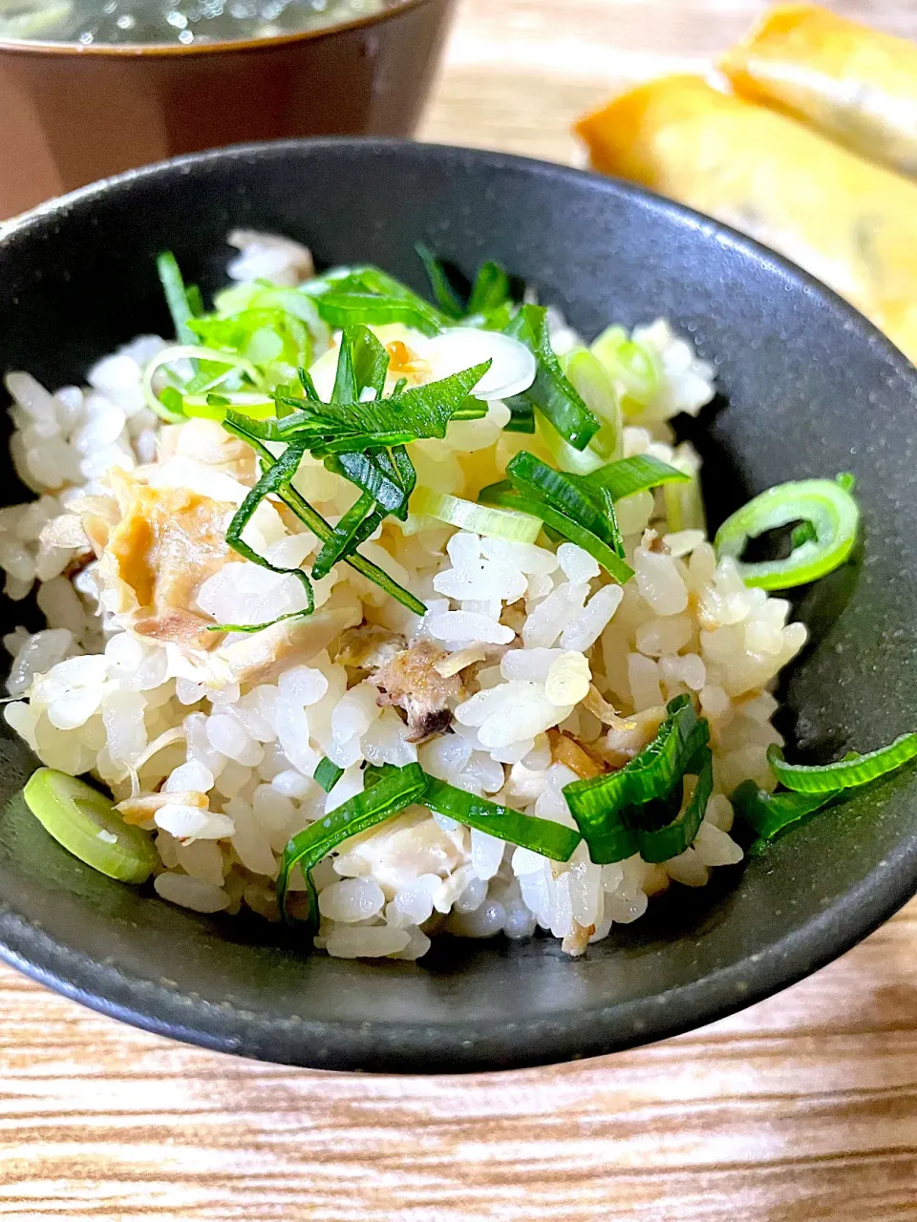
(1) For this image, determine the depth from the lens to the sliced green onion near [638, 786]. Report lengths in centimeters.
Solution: 18.6 centimeters
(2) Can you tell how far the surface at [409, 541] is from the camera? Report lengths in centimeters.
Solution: 20.4 centimeters
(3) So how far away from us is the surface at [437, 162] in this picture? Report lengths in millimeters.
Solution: 244 millimeters
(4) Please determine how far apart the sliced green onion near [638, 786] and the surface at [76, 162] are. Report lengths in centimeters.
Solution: 14.9 centimeters
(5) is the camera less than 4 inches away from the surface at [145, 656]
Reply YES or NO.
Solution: NO
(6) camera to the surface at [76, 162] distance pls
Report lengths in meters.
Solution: 0.262 meters
